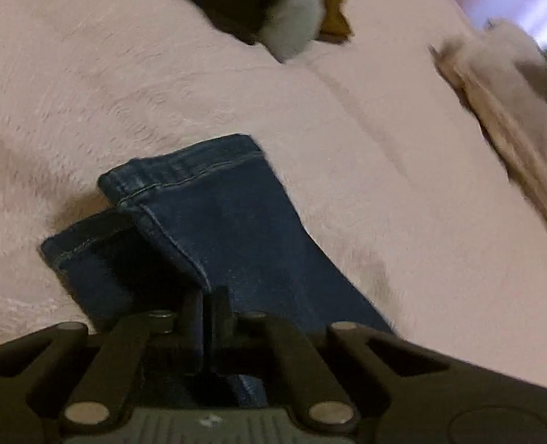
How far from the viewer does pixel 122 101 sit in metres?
0.25

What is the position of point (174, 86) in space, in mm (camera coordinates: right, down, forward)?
(-69, -96, 280)

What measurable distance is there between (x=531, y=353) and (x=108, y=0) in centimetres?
57.4

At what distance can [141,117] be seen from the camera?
24.8 cm

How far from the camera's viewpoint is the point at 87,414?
59 millimetres

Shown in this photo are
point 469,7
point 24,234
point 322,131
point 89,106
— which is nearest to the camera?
point 24,234

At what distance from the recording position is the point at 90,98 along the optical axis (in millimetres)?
231

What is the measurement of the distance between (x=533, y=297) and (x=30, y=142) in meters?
0.59

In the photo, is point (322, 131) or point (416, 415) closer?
point (416, 415)

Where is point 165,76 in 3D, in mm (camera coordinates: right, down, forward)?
(-76, -104, 279)

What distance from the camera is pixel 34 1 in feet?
0.78

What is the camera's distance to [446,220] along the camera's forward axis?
1.388 ft

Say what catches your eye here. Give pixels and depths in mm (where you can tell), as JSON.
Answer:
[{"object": "pants", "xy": [243, 230]}, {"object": "bed", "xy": [8, 101], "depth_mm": 192}]

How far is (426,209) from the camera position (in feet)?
1.33

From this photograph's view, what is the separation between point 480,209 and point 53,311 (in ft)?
1.63

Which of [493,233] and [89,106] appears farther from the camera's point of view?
[493,233]

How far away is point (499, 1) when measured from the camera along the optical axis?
4.551 ft

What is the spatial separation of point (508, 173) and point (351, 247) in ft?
1.69
